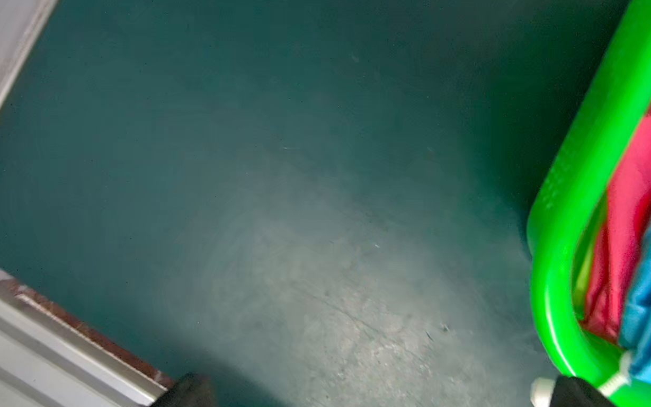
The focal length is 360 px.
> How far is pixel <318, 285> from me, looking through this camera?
250 mm
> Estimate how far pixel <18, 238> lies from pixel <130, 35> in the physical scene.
147 mm
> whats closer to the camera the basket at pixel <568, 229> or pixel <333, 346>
the basket at pixel <568, 229>
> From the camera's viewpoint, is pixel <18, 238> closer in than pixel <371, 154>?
no
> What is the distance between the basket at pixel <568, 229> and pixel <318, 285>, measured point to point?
164 mm
